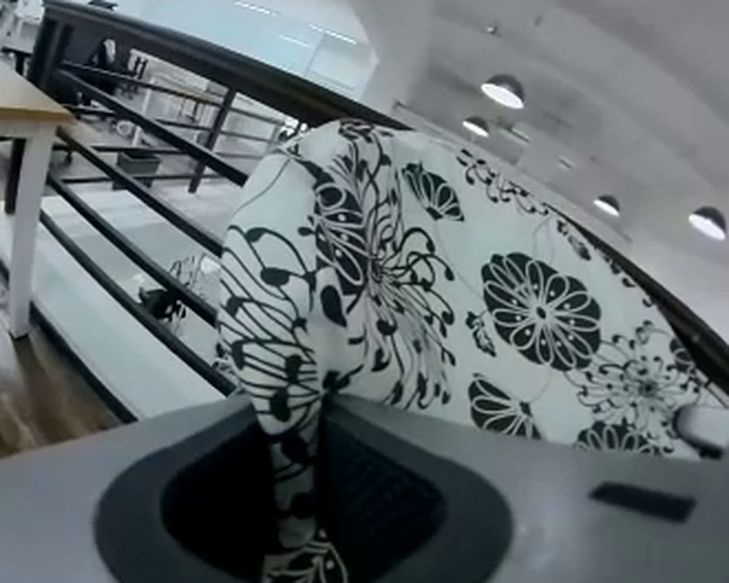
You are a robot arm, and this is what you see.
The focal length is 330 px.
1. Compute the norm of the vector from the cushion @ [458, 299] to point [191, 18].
About 5.69 metres.
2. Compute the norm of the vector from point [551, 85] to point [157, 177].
About 5.24 metres.
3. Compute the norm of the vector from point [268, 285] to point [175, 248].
About 1.98 metres.
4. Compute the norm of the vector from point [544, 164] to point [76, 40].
About 6.73 metres.
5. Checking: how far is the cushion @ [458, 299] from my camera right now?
About 0.21 metres.
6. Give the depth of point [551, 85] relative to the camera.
About 4.14 metres.
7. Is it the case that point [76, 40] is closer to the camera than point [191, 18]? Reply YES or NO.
YES.
